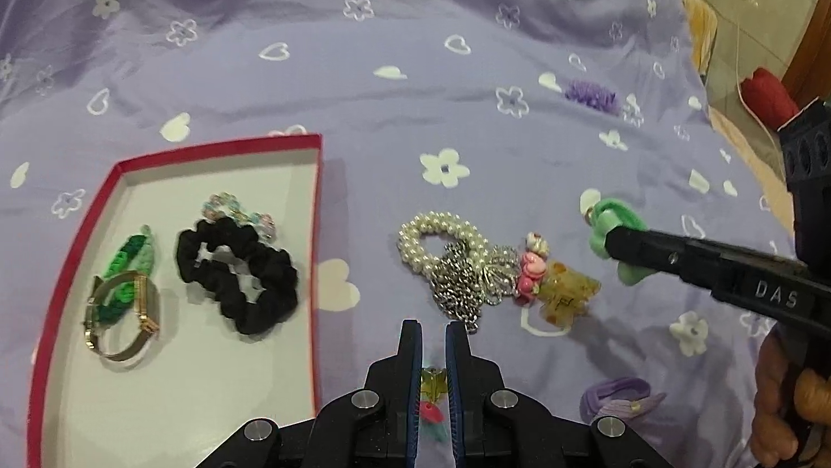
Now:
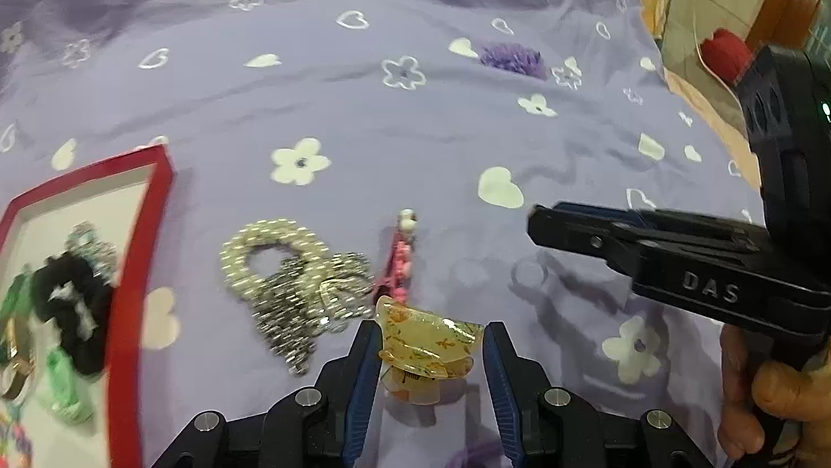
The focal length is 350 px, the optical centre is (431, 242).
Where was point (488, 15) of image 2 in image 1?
[566, 51]
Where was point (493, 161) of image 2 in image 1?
[589, 184]
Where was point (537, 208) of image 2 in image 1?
moved
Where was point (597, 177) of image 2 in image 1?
[660, 204]
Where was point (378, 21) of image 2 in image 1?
[479, 48]
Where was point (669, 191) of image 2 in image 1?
[712, 220]
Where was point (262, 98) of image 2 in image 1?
[398, 107]
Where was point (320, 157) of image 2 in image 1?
[460, 166]
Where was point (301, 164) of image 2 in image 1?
[445, 169]
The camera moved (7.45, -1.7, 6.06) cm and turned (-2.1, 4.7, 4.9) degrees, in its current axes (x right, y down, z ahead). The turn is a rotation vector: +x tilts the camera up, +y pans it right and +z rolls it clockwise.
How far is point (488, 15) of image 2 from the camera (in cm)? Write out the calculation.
In image 1: (566, 51)
Lens distortion: too large to triangulate
Depth ≈ 46.3 cm
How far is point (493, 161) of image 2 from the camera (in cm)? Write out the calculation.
In image 1: (589, 184)
Lens distortion: too large to triangulate
Depth ≈ 26.7 cm
